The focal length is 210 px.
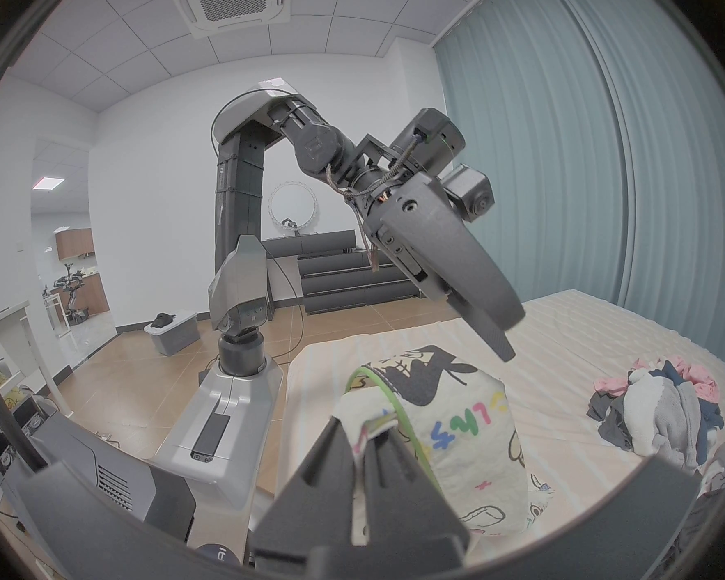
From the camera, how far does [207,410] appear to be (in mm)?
253

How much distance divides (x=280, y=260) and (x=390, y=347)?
5.757ft

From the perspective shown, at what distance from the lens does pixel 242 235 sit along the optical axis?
264 millimetres

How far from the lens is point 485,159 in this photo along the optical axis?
1551mm

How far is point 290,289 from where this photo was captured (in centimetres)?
217.9

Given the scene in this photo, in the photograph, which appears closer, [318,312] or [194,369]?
[194,369]

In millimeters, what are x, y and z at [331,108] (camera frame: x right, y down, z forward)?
(-310, -1940, 1844)

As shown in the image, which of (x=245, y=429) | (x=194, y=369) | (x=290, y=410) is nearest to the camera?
(x=245, y=429)

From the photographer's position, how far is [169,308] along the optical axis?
1.86 metres

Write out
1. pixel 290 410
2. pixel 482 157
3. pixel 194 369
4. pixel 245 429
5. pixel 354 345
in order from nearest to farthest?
pixel 245 429, pixel 290 410, pixel 354 345, pixel 194 369, pixel 482 157

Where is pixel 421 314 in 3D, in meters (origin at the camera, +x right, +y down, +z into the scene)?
(0.524, 0.219, 1.865)

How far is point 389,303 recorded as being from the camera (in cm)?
216.5

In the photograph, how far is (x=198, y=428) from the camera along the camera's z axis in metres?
0.22

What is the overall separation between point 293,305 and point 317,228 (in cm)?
86.8

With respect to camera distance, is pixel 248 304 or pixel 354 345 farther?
pixel 354 345

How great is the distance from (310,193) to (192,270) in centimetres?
149.5

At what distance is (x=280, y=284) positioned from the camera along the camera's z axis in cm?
213.8

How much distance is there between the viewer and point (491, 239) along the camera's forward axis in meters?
1.72

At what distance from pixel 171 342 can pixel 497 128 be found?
10.533 ft

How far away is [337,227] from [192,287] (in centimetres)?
170.6

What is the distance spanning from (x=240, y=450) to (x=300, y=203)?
2.14 m

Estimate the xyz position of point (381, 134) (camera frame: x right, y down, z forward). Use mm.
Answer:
(220, -1717, 2044)

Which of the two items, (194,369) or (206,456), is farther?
(194,369)
